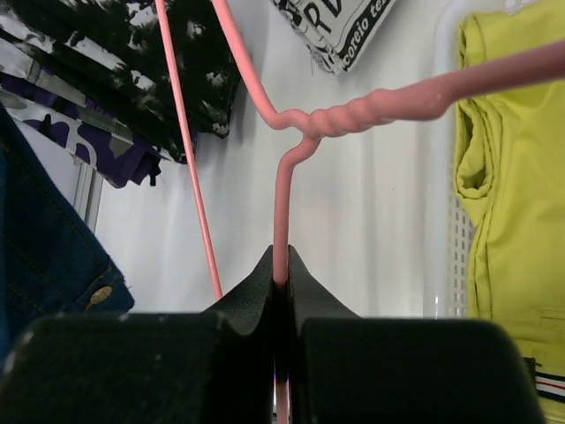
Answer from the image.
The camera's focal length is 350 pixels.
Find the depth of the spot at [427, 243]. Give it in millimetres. 251
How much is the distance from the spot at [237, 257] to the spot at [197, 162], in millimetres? 187
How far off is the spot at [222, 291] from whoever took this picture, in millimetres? 471
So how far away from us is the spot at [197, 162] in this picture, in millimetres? 562
